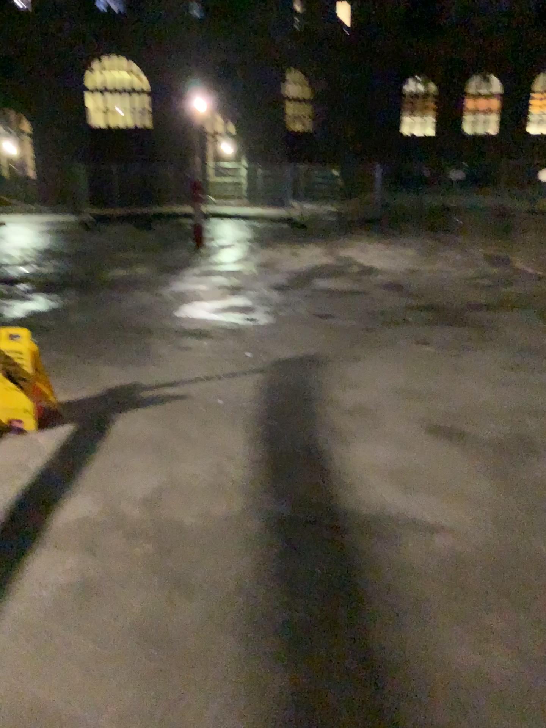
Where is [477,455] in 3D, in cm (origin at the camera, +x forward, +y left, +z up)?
(347, -118, -57)

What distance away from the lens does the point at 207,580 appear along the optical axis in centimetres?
250

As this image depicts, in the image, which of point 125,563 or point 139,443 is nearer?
point 125,563

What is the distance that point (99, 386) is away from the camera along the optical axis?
181 inches

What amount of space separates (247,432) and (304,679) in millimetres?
1918

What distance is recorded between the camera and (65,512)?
9.81 ft

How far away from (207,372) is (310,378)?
2.76 ft

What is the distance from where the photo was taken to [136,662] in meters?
2.10

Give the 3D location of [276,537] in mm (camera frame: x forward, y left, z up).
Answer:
(2773, -18, -834)

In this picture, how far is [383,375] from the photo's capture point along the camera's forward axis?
4859 millimetres

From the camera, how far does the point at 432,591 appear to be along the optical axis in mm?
2418

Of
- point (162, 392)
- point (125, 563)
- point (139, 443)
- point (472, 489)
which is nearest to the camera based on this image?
point (125, 563)

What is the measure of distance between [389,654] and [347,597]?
312 millimetres

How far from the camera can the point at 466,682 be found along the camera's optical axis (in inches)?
78.7

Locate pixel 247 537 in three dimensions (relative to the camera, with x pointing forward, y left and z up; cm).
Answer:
(278, 11, -84)

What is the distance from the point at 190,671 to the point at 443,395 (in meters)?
2.89

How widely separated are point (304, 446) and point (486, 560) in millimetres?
1300

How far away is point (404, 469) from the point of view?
3.34 meters

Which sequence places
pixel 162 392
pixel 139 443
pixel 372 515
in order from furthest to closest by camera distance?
1. pixel 162 392
2. pixel 139 443
3. pixel 372 515

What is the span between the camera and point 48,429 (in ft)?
12.7

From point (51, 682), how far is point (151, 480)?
1315mm

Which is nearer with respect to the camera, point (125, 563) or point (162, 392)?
point (125, 563)
